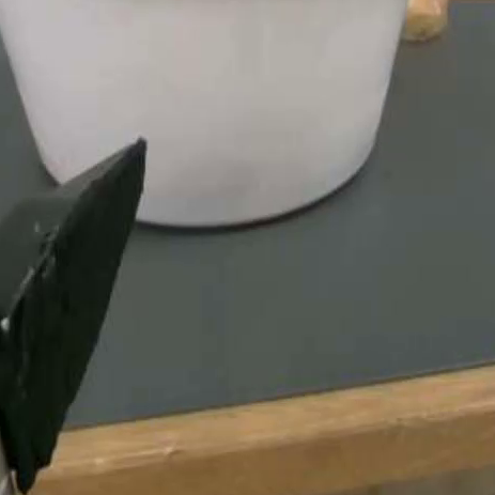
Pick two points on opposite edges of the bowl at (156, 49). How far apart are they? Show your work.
Actual span ≈ 17.8 cm
Opposite edges: (4, 44), (395, 59)
Span in pixels = √((395 − 4)² + (59 − 44)²) = 391 px
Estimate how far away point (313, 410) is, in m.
0.171
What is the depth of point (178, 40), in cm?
19.3
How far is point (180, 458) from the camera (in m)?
0.158
